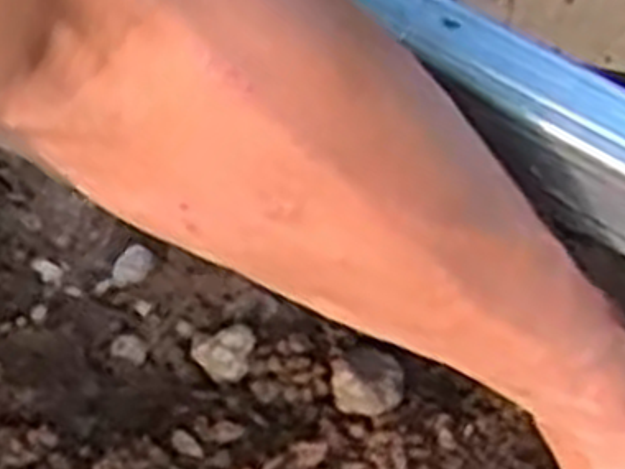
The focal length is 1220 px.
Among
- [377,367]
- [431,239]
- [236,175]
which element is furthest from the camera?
[377,367]

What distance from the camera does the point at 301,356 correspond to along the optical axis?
1.525 feet

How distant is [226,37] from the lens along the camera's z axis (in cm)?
28.9

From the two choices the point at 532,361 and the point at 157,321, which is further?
the point at 157,321

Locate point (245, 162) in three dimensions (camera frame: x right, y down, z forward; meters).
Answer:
(-0.016, -0.018, 0.311)

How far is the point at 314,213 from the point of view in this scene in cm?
32.4

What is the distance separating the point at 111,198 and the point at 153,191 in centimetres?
1.3

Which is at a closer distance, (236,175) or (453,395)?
(236,175)

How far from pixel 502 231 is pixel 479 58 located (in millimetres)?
67

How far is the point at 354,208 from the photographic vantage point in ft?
1.073

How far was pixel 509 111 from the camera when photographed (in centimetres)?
39.0

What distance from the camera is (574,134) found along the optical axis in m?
0.378

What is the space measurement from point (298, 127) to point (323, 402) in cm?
17.2

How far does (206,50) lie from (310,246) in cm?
6.8

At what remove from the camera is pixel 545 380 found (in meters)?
0.393

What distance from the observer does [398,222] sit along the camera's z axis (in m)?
0.337

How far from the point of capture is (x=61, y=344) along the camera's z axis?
48.7 centimetres

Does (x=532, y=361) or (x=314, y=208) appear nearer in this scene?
(x=314, y=208)

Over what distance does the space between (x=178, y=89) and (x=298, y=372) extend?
7.48 inches

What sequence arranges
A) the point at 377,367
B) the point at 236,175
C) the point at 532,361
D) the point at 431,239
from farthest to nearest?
the point at 377,367 → the point at 532,361 → the point at 431,239 → the point at 236,175

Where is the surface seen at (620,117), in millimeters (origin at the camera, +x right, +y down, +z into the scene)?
(97, -37, 376)

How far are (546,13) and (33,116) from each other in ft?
0.852

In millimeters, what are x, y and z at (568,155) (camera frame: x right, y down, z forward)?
(82, -25, 385)
